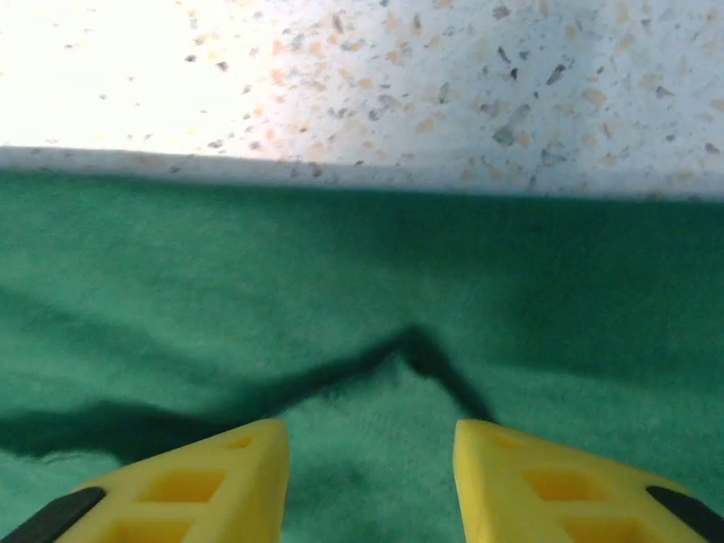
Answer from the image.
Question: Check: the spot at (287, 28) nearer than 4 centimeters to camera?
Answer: No

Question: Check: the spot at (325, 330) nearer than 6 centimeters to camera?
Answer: No

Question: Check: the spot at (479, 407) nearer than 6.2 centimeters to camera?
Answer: No

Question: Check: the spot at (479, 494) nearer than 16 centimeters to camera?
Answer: Yes

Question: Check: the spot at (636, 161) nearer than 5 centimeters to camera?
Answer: No

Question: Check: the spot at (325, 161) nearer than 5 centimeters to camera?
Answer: No

